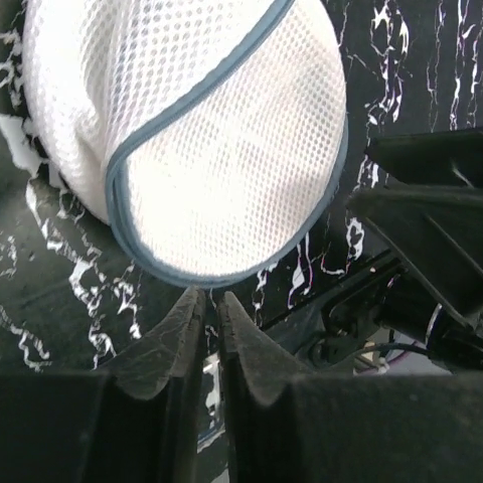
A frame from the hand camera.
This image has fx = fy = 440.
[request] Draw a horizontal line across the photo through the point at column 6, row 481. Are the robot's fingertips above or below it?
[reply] Above
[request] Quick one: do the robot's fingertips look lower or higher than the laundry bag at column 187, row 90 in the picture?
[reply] Lower
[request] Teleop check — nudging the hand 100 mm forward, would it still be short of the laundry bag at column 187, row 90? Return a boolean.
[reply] False
